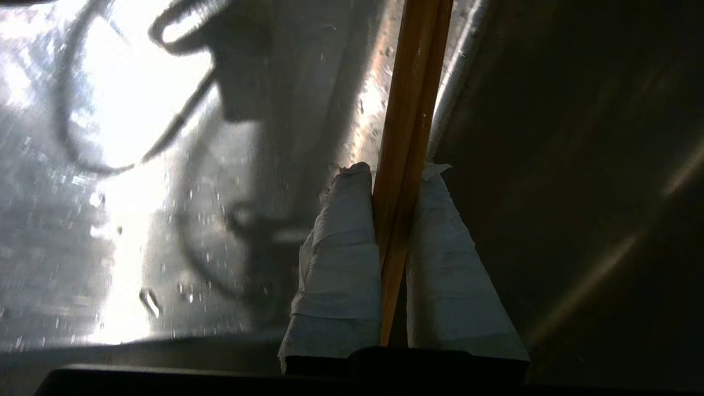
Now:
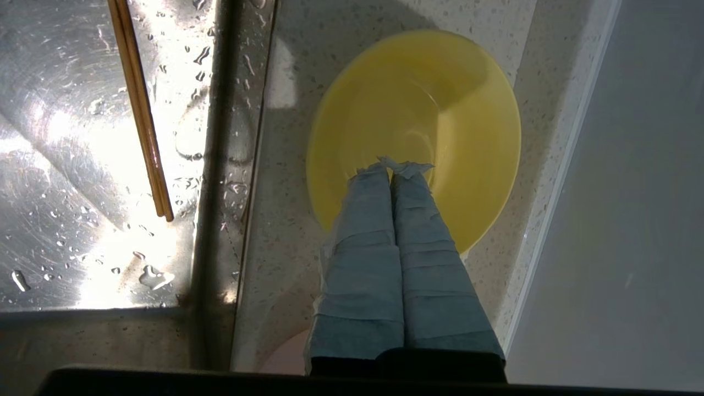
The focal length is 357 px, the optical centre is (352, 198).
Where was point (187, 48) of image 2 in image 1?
out of view
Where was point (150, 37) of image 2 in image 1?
out of view
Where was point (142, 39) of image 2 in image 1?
out of view
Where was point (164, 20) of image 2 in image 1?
out of view
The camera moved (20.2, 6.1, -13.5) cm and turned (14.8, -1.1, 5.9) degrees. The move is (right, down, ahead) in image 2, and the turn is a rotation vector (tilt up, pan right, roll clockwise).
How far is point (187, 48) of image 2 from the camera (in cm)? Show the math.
Match in image 1: out of view, so can't triangulate
Depth by eye ≈ 34.6 cm
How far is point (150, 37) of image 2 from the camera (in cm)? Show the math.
Match in image 1: out of view, so can't triangulate
Depth by eye ≈ 33.5 cm
